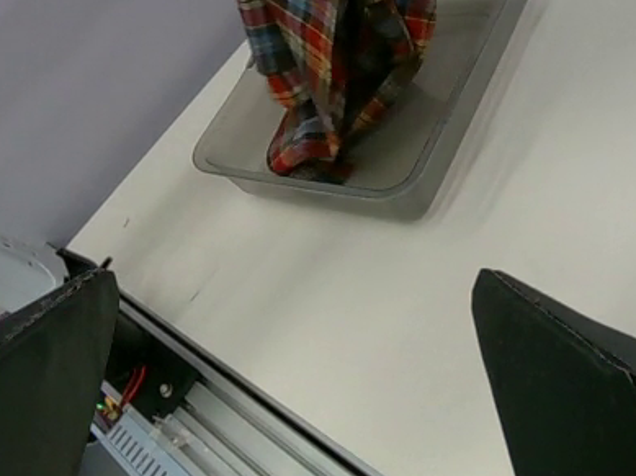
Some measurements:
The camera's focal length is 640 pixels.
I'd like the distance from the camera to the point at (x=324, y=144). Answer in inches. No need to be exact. Approximately 26 in.
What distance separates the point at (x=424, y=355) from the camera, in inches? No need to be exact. Close to 23 in.
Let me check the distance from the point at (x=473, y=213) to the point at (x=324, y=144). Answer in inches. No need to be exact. Best guess: 6 in.
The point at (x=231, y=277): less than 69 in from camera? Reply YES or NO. YES.
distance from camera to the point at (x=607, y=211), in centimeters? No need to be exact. 58 cm, roughly.
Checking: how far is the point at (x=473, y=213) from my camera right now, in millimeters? Approximately 642 mm.
